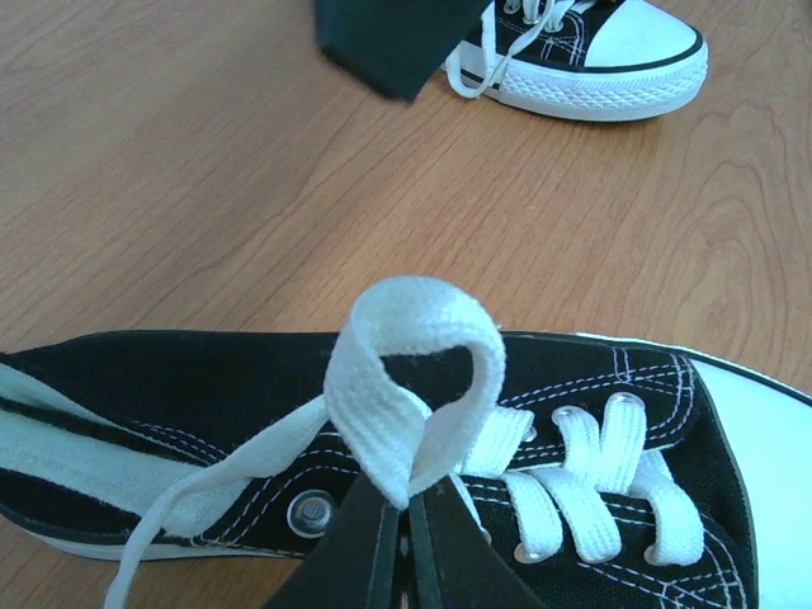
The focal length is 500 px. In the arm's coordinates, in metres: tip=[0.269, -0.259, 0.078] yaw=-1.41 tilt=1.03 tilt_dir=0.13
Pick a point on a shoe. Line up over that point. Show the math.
Shoe: pixel (593, 60)
Where the gripper would land: (405, 485)
Offset right in the picture ≈ 0.096 m
Offset up in the picture ≈ 0.216 m
Picture right, in the arm's axes = (cos(yaw), sin(yaw)) = (cos(-1.41), sin(-1.41)) = (0.160, -0.987)
Picture up, in the arm's axes = (-sin(yaw), cos(yaw)) = (0.987, 0.160)
Move = offset right × picture right + offset up × picture up = 0.096 × (0.160, -0.987) + 0.216 × (0.987, 0.160) = (0.229, -0.060) m
Goal = tip + move = (0.269, -0.259) + (0.229, -0.060) = (0.498, -0.319) m
Distance to move = √(0.229² + (-0.060)²) = 0.237 m
Already lined up (within 0.02 m)? 0.237 ≥ 0.02, so no
